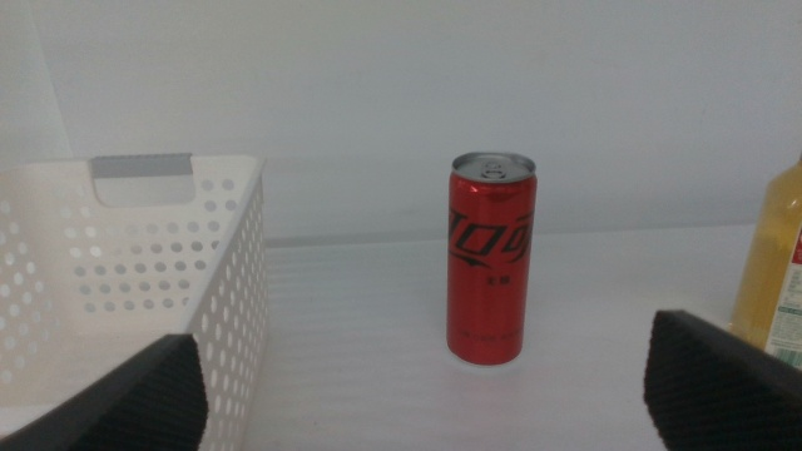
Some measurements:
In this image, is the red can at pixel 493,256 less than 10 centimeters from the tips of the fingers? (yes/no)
No.
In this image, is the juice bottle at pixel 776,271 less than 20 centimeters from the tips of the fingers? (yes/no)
No.
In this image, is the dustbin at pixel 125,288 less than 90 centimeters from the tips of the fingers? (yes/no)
Yes.
